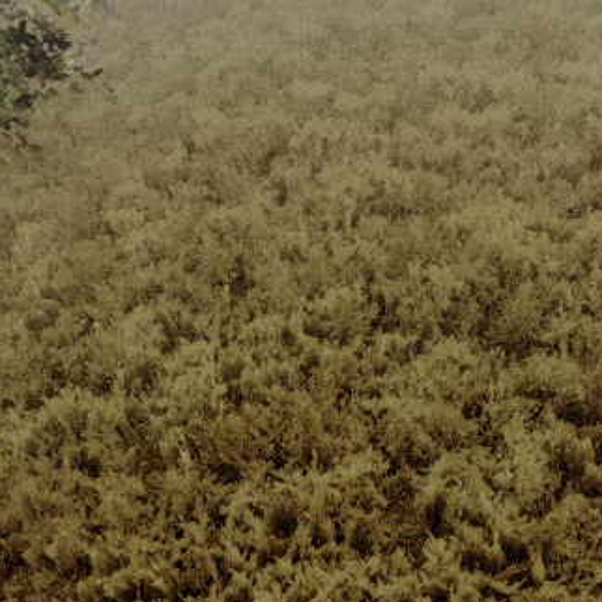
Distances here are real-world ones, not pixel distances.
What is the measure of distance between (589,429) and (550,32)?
7.04m

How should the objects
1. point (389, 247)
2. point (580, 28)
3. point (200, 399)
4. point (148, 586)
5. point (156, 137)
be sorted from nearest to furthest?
point (148, 586) → point (200, 399) → point (389, 247) → point (156, 137) → point (580, 28)

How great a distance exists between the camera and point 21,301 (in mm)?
6040

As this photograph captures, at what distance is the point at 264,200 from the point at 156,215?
1.28 metres

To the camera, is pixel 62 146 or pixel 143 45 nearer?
pixel 62 146

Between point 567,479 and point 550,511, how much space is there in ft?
2.29

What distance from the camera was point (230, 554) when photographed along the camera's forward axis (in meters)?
3.88

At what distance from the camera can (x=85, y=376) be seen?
5451mm

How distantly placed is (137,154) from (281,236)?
3499mm

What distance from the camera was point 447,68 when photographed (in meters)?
8.85

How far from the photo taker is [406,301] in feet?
18.2

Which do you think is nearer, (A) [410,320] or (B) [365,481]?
(B) [365,481]

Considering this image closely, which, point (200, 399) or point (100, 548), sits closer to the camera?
point (100, 548)

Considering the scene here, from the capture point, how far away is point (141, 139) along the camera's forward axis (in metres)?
8.82

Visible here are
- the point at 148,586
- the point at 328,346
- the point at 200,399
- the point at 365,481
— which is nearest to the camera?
the point at 148,586

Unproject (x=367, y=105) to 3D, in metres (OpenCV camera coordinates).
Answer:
(0.85, -2.76, 8.83)

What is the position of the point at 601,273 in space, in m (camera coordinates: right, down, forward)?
(2.51, -0.23, 5.74)

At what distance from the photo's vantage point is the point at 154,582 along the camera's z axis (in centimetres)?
383

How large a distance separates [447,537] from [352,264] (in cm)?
263

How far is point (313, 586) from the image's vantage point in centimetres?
367

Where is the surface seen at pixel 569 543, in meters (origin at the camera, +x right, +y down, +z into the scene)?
(1.55, 1.45, 3.89)

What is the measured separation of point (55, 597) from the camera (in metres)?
3.92

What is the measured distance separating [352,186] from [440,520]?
12.6ft
